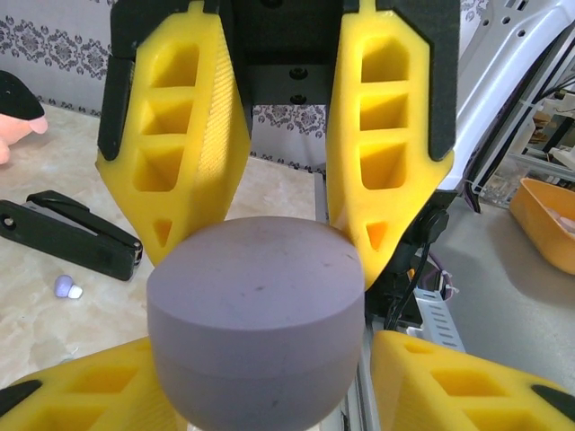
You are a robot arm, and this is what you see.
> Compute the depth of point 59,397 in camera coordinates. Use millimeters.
roughly 60 millimeters
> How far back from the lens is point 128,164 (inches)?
roughly 3.2 inches
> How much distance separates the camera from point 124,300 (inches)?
roughly 13.4 inches
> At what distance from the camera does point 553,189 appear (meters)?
roughly 0.715 meters
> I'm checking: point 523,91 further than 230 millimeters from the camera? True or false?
true
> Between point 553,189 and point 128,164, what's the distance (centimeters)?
roughly 86.8 centimeters
